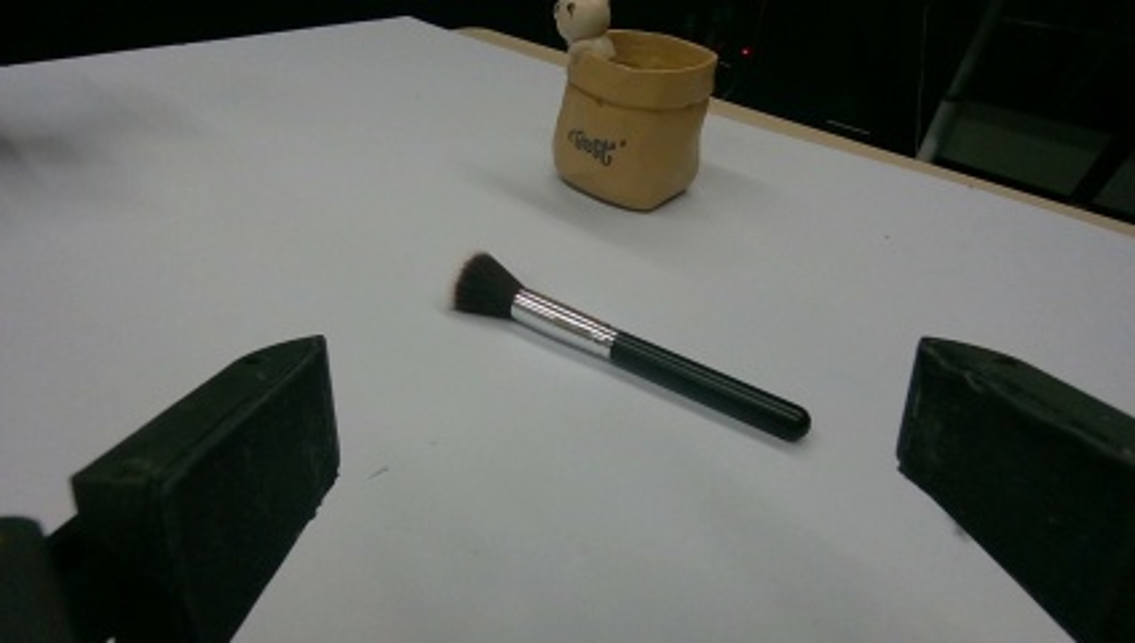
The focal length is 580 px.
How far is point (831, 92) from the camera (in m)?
1.87
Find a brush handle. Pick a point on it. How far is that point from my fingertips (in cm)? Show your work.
Where the fingertips would meet: at (612, 365), depth: about 11.2 cm
Brush handle: at (750, 405), depth: about 20.0 cm
Ahead = object depth - fingertip depth = 20.0 - 11.2 = 8.8 cm
Right of the fingertips: about 5.5 cm
Down from the fingertips: about 2.0 cm
Straight-line distance = sqrt(ahead^2 + right^2 + down^2) = sqrt(8.8^2 + 5.5^2 + 2.0^2) = 10.6 cm
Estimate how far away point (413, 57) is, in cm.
54.2
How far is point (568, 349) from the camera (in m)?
0.23
